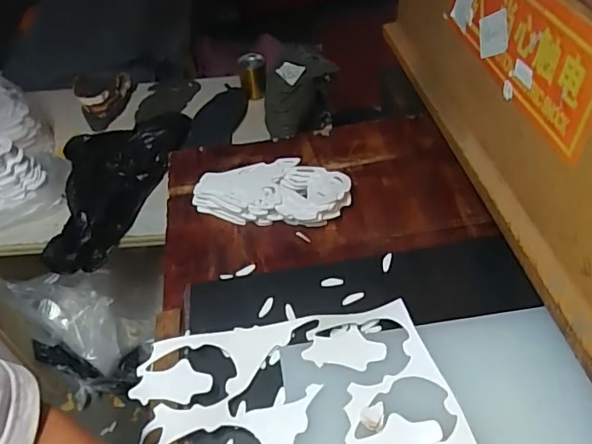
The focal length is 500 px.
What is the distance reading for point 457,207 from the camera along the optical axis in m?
0.76

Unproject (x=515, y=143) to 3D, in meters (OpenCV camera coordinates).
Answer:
(0.270, -0.096, 0.612)

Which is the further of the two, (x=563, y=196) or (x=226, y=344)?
(x=226, y=344)

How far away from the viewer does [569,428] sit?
51.5 centimetres

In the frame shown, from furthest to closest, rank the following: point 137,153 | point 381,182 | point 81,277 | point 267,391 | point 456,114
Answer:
1. point 81,277
2. point 137,153
3. point 381,182
4. point 456,114
5. point 267,391

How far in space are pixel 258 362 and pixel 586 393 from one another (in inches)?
14.35

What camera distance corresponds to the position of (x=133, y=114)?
131.6 cm

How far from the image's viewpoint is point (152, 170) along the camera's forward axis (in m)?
1.06

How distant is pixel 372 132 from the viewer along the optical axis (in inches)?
35.06

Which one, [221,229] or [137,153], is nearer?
[221,229]

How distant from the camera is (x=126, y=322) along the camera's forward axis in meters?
1.30

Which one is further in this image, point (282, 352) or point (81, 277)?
point (81, 277)

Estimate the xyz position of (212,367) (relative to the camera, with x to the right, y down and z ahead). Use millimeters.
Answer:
(-102, 179, 613)

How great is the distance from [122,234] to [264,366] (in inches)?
19.48

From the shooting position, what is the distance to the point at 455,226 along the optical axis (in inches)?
29.22

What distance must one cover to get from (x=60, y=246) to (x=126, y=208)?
14.8 centimetres

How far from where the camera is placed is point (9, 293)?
1248 millimetres

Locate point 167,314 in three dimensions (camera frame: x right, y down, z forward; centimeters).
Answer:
(-16.9, 12.1, 65.8)

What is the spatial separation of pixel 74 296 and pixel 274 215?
0.78 meters

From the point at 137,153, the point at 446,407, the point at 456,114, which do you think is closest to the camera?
the point at 446,407

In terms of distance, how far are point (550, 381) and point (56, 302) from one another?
1.16m

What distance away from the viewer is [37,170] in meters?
1.03

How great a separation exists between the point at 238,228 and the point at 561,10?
51.3cm
